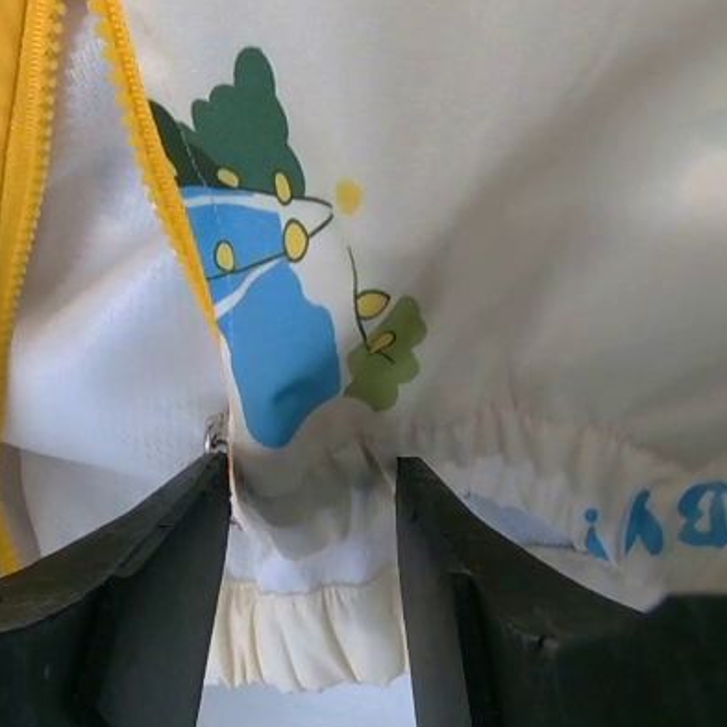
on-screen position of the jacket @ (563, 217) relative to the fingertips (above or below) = Above.
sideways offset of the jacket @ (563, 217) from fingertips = 2 inches to the right.
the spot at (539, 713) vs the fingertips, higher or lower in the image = Lower.
